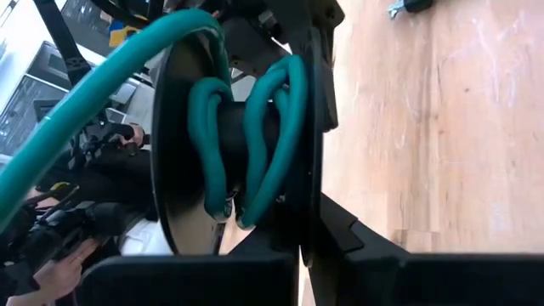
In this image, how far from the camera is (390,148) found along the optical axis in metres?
0.272

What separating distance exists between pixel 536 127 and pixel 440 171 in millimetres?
67

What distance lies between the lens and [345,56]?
37.6 centimetres

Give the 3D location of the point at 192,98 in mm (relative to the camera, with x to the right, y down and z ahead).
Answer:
(-26, -18, 93)

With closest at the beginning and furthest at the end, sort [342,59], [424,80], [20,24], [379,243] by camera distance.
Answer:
[379,243], [424,80], [342,59], [20,24]

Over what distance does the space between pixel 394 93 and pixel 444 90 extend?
0.164ft

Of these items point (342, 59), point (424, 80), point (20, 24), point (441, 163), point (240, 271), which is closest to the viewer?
point (240, 271)

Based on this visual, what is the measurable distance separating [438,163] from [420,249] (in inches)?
2.89

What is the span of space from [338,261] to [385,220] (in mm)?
213

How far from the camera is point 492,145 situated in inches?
8.17

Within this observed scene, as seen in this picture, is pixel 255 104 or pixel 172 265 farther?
pixel 255 104

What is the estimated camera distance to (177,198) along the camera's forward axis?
90 mm

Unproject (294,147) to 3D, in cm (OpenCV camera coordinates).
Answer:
(0.7, -0.1, 8.4)

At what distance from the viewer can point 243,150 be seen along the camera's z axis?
96mm

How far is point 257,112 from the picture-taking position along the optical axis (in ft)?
0.300

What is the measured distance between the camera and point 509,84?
0.700 ft

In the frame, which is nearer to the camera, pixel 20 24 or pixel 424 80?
pixel 424 80

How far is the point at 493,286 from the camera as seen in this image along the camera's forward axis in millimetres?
35

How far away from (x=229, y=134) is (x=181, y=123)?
16 millimetres

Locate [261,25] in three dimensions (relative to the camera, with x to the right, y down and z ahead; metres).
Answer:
(-0.005, -0.071, 0.155)

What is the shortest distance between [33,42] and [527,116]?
4495 millimetres

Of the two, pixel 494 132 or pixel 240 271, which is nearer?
pixel 240 271

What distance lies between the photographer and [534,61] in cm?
20.7
